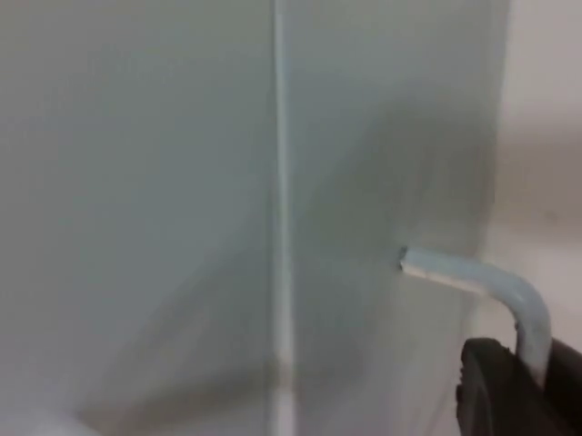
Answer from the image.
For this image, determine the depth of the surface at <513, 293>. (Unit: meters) 0.121 meters.
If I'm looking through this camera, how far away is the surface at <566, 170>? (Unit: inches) 5.5 inches.
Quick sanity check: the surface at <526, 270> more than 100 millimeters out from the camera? Yes.
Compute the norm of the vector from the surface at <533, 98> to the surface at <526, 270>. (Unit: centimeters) 4.5 centimeters.
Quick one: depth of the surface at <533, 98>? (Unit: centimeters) 13.9 centimeters.
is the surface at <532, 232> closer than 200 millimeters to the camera Yes.
